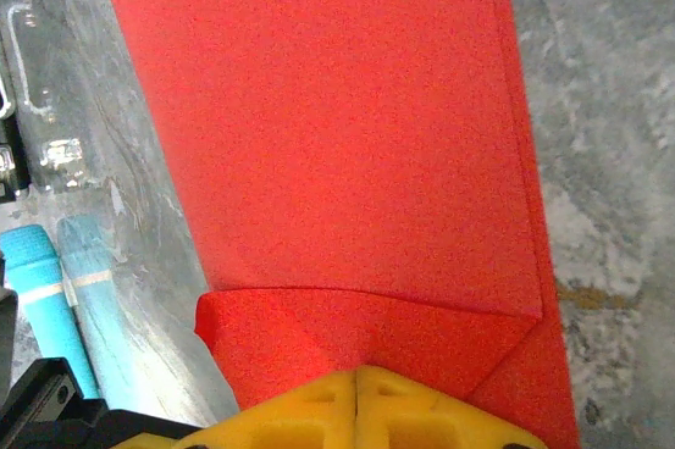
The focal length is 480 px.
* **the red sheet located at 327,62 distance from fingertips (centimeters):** 6.3
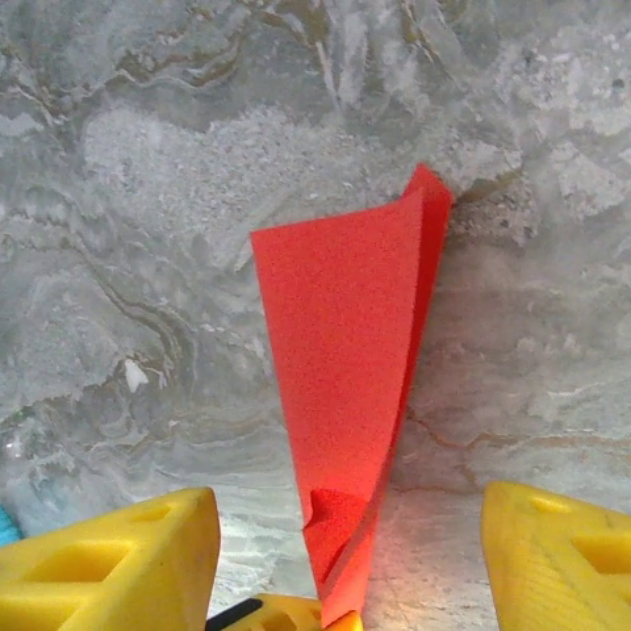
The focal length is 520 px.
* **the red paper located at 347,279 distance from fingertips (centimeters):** 9.3
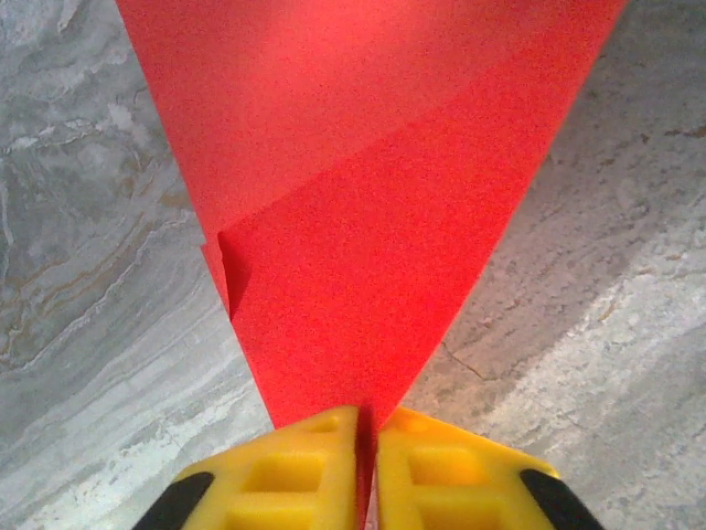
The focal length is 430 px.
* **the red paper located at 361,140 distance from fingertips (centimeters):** 6.6
